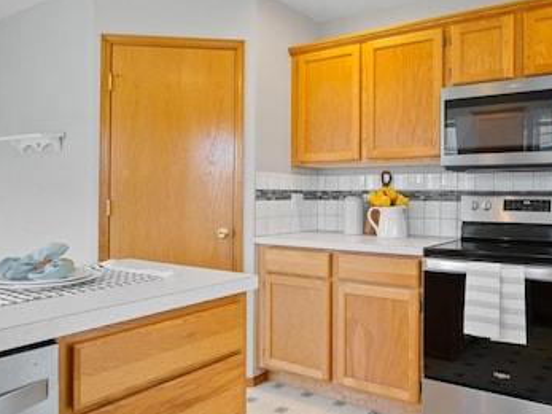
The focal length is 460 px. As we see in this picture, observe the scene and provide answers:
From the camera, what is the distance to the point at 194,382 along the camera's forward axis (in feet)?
4.42

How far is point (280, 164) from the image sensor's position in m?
3.12

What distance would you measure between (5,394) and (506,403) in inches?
72.2

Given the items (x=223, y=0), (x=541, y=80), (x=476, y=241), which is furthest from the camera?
(x=223, y=0)

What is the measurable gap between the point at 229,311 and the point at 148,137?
72.2 inches

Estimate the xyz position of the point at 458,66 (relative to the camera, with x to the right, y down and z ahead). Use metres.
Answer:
(1.01, -0.78, 2.38)

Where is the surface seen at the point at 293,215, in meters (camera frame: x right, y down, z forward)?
(0.14, 0.06, 3.22)

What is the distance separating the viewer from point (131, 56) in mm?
2995

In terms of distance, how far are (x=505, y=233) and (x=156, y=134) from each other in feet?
7.13

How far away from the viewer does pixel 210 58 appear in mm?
2985

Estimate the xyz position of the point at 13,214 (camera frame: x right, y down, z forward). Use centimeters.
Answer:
(-180, 5, 368)

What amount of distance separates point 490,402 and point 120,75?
8.96 feet

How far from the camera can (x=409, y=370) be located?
223 cm

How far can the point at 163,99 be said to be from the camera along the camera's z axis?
118 inches

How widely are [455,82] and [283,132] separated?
1197 millimetres

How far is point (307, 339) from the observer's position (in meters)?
2.66

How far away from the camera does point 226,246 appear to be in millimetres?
2977

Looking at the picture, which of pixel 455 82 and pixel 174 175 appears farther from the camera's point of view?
pixel 174 175

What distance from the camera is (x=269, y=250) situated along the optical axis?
2859 millimetres

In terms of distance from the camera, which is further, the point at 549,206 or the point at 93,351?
the point at 549,206

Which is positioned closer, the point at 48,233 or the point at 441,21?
the point at 441,21

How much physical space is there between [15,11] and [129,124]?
145 cm

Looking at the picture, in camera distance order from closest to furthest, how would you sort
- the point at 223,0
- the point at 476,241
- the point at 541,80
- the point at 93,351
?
the point at 93,351
the point at 541,80
the point at 476,241
the point at 223,0
